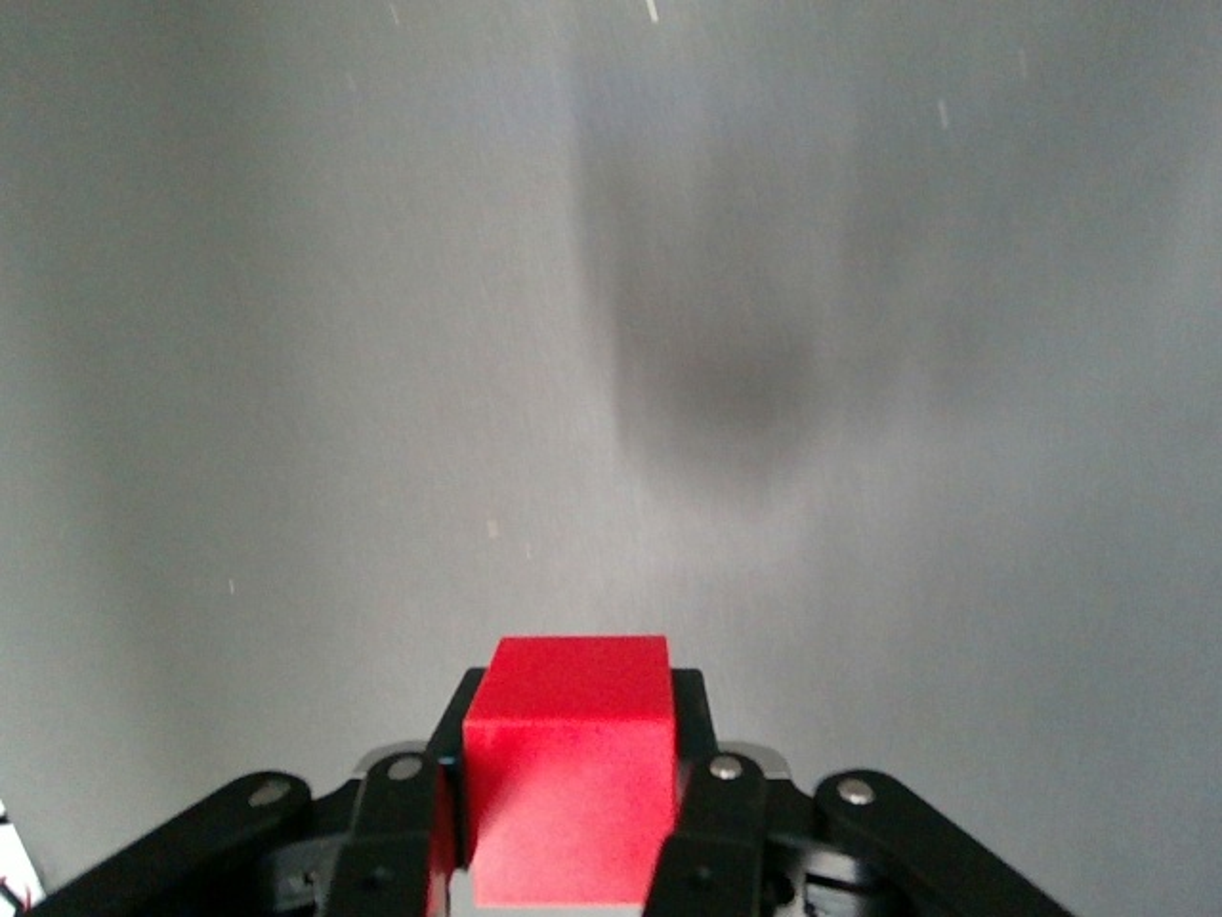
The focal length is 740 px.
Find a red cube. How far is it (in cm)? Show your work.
Position in the image: (569, 765)
Opposite edges: (464, 771), (674, 771)
Span in the image = 674 - 464 = 210 px
Real span ≈ 3.4 cm
Distance = focal length × real span / span in the image = 740 × 3.4 / 210 = 12.0 cm
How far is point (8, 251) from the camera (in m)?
0.228
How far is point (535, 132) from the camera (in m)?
0.185
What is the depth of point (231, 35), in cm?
19.1
